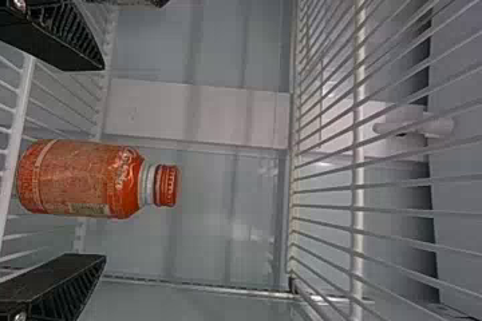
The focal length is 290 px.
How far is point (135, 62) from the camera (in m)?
0.431
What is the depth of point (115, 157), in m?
0.238
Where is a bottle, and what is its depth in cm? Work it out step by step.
Pixel: (82, 178)
Opposite edges: (16, 174), (178, 186)
Span in pixels = sqrt((178 - 16)**2 + (186 - 174)**2) = 162 px
True span ~ 12.9 cm
Distance = focal length * true span / span in pixels = 290 * 12.9 / 162 = 23.1 cm
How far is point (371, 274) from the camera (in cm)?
40.0
